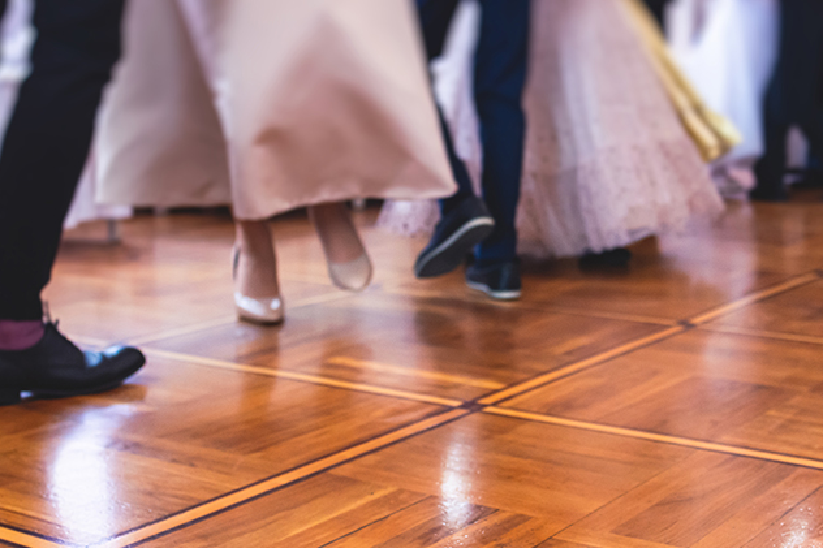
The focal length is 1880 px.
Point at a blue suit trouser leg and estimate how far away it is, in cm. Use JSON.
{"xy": [504, 96], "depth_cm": 357.0}
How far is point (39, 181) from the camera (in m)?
2.66
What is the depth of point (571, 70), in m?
3.96
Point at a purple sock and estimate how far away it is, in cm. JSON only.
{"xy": [4, 332], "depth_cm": 269.8}
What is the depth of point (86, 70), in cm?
269.2
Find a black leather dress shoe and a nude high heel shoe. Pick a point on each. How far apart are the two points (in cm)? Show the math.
Black leather dress shoe: pixel (38, 370), depth ≈ 272.8 cm
Nude high heel shoe: pixel (349, 268), depth ≈ 332.6 cm
Offset across the image ≈ 42.9 cm
Depth offset = 332.6 − 272.8 = 59.8 cm
Total distance = √(offset across the image² + depth offset²) = √(42.9² + 59.8²) = 73.6 cm
